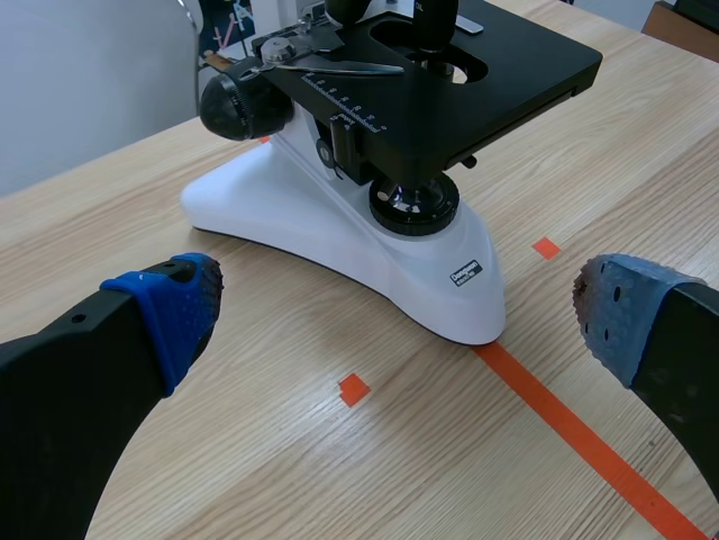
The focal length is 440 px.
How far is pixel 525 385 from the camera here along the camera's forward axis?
1.040 feet

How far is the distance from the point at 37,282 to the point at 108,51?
1046mm

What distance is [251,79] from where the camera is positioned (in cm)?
30.1

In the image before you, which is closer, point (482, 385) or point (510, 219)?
point (482, 385)

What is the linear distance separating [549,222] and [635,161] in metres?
0.139

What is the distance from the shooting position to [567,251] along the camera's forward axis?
0.389 m

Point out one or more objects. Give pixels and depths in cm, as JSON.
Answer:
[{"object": "objective lens", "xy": [436, 19], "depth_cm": 23.0}]

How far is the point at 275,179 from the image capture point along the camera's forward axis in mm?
368

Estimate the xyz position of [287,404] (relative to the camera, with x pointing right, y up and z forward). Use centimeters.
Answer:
(-5.4, -9.0, 31.4)

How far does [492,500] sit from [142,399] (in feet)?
0.828

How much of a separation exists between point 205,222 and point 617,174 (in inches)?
16.00

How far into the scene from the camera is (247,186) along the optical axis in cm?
37.2

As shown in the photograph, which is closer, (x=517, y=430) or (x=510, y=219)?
(x=517, y=430)

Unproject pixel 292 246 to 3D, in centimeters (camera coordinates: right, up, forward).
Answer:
(-5.8, 2.6, 36.5)

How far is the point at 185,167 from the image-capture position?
0.474 meters

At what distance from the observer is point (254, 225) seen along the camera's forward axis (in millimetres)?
371

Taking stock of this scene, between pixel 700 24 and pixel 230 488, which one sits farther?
pixel 700 24

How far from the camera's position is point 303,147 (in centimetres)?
34.5
